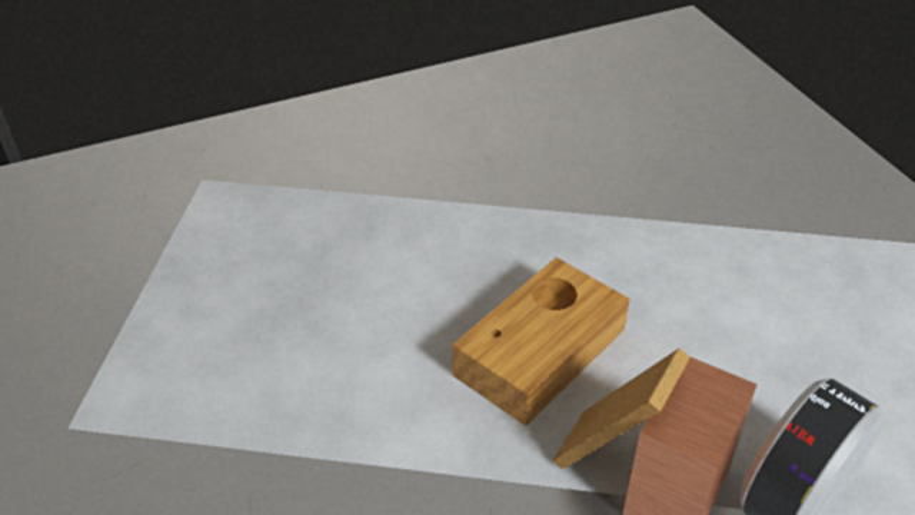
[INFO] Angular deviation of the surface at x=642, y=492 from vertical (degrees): 0 degrees
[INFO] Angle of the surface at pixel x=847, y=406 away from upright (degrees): 79 degrees
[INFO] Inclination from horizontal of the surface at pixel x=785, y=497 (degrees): 70 degrees
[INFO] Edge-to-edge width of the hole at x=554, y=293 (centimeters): 2.9 cm
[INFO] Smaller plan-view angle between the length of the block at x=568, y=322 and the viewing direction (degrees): 42 degrees
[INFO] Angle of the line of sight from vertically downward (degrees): 47 degrees
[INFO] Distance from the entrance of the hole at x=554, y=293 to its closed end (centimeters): 1.6 cm
